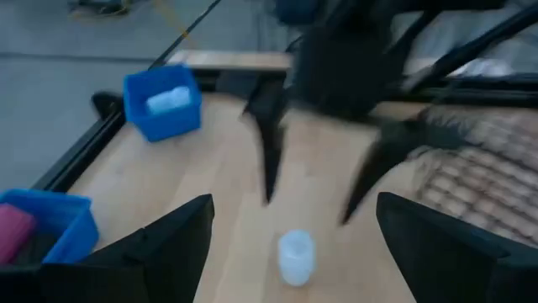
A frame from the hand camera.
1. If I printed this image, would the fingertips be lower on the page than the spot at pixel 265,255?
No.
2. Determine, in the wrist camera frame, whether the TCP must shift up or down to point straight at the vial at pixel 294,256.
Shift down, then it points at the vial at pixel 294,256.
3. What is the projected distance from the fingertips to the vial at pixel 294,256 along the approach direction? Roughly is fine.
10 centimeters along the approach axis.
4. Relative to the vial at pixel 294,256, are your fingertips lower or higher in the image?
The fingertips are higher in the image.
